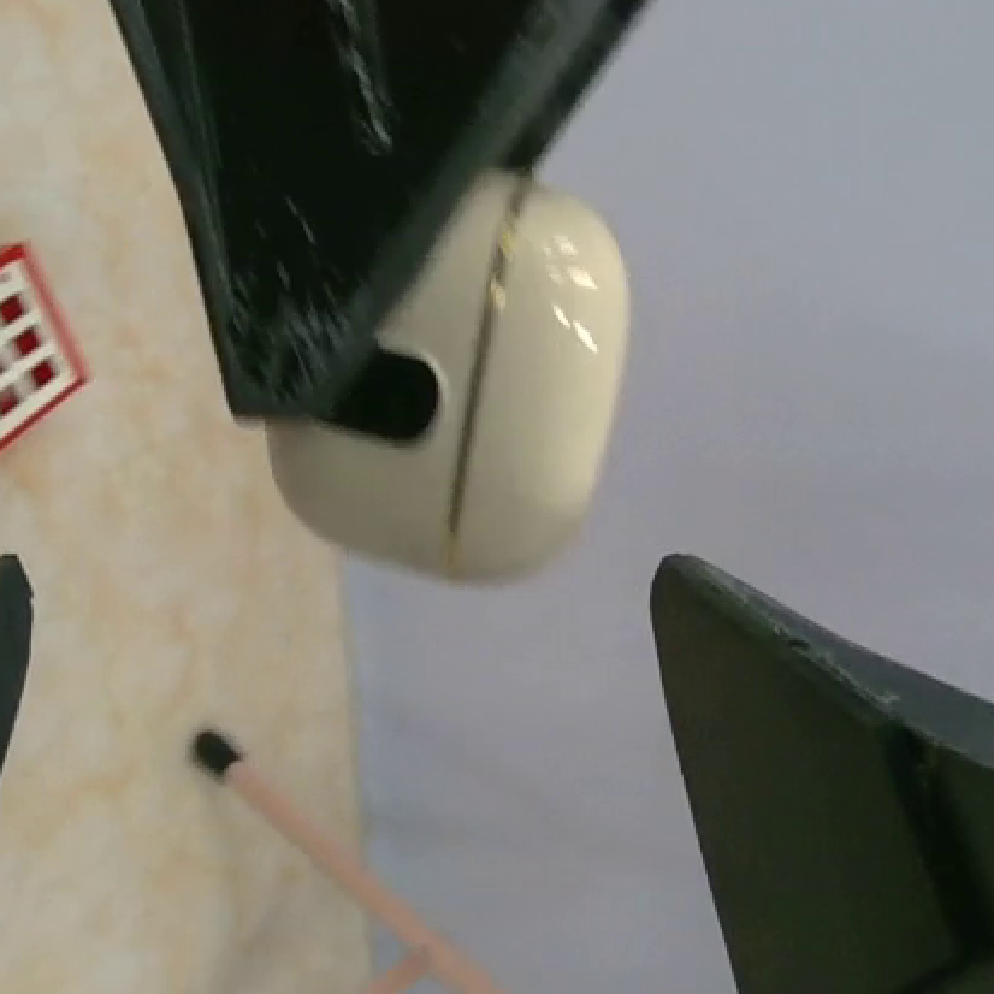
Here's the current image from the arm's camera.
Does the charging case located at [441, 477] measure wider than 16 millimetres across? (Y/N)
Y

What is the true length of the charging case located at [441, 477], not its size in pixels in millimetres? Say it as you would aloud.
fifty millimetres

